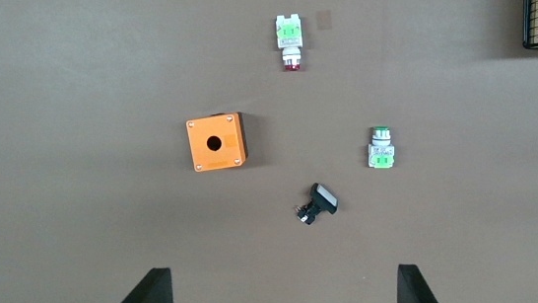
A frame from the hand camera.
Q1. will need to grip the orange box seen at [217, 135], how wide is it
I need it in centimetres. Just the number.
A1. 7.9

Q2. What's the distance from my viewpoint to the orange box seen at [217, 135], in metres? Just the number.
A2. 0.557

